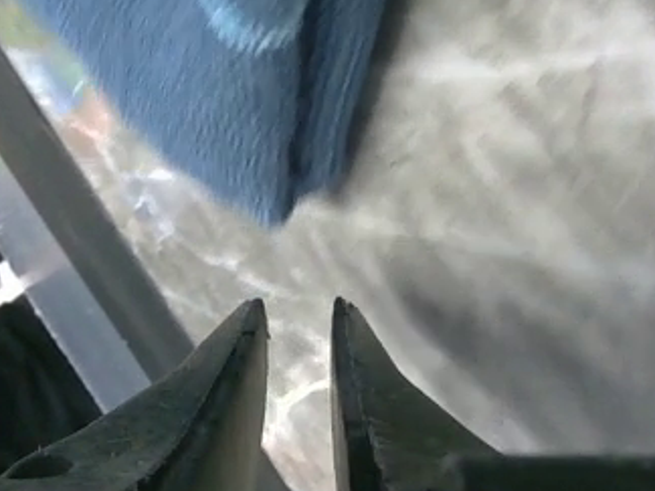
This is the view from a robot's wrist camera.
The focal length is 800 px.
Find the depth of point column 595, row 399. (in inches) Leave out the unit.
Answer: 4.7
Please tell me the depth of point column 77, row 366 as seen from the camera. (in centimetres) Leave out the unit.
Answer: 75.9
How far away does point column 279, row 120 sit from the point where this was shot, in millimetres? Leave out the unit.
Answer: 123
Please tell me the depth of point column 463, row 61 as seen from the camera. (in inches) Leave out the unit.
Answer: 4.0
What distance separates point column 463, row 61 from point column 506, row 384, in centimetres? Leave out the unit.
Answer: 6.1
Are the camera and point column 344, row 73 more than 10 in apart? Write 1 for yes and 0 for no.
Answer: 0
